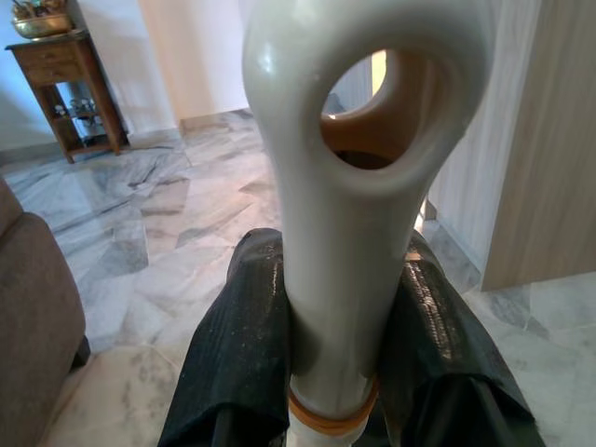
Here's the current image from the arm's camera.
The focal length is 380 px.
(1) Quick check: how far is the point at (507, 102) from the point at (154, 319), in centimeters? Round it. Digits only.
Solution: 110
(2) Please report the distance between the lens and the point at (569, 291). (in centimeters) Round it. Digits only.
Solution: 104
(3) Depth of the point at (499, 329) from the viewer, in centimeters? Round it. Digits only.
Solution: 96
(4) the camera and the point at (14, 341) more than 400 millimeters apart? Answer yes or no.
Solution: Yes.
